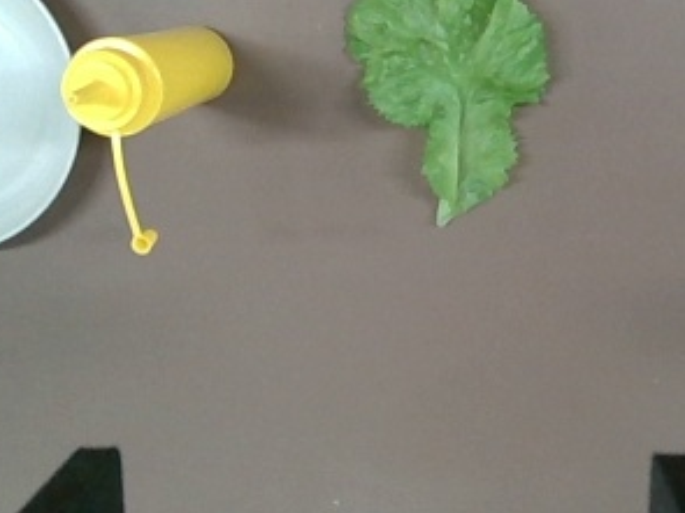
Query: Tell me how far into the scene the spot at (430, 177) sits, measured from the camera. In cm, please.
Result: 54.6
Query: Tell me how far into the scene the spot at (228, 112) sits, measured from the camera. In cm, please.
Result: 57.4
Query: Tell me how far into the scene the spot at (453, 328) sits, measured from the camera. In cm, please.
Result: 59.4
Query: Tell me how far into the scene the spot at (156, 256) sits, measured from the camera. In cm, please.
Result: 61.2
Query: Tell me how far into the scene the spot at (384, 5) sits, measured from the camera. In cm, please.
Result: 52.9
